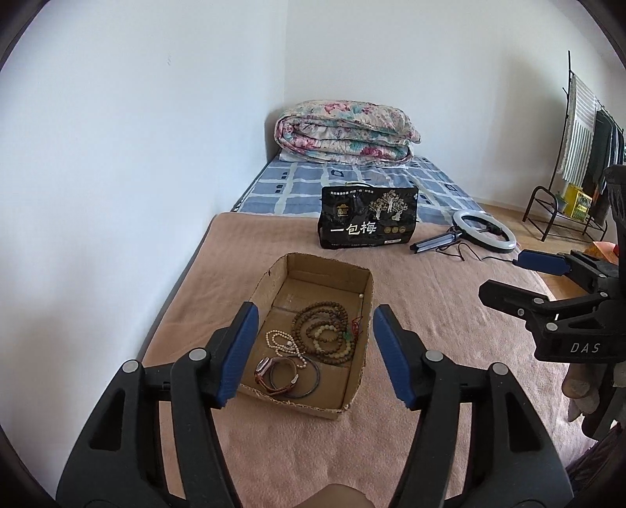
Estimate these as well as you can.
The camera depth at the cardboard box at <350, 393> is 25.5 cm.
The range from the camera to the bed at <273, 449> is 22.0 cm.
Of the two, the blue checked sheet at <305, 187> and point <498, 118>, the farther is point <498, 118>.
The distance of the cardboard box at <350, 393> from the folded floral quilt at <344, 130> is about 112.5 cm.
Comparing the folded floral quilt at <344, 130> with point <148, 319>, the object at greater depth is the folded floral quilt at <344, 130>.
Between point <239, 330> and point <448, 347>, the lens is nearest to point <239, 330>.
The distance from the camera to point <269, 178> exceeds that to point <293, 437> by 74.7 cm.
The image puts point <147, 188> at a depth of 33.8 cm.
